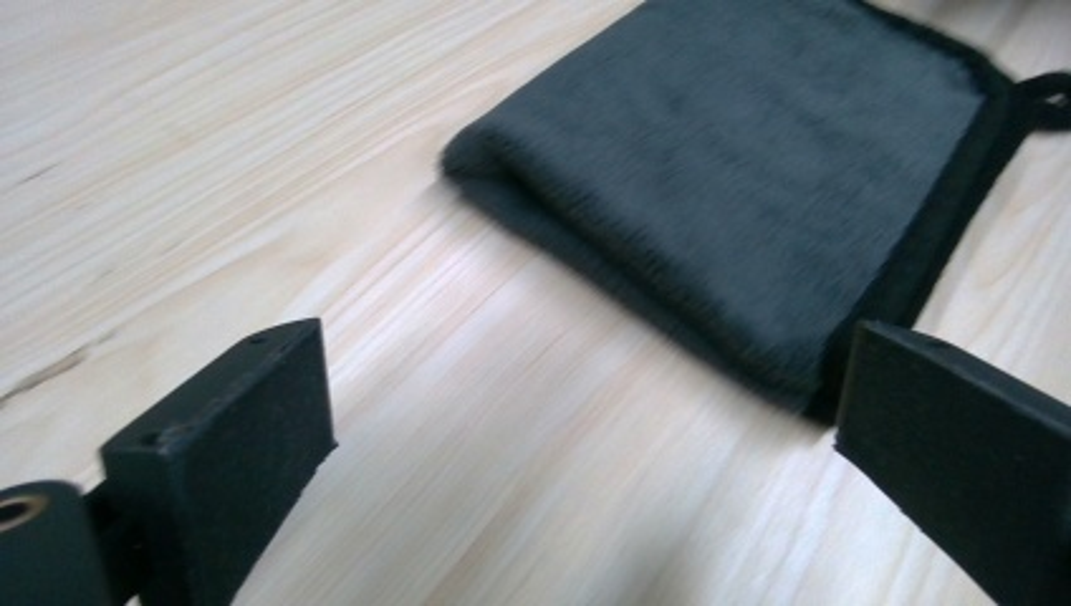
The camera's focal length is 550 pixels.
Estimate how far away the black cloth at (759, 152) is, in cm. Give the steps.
True size ≈ 15.6 cm
Edge pixels: (594, 41), (938, 272)
Size in pixels = √((938 − 594)² + (272 − 41)²) = 414 px
Distance = focal length × true size ÷ size in pixels = 550 × 15.6 ÷ 414 = 20.7 cm
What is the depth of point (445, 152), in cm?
20.0
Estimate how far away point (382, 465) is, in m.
0.143
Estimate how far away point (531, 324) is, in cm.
16.9
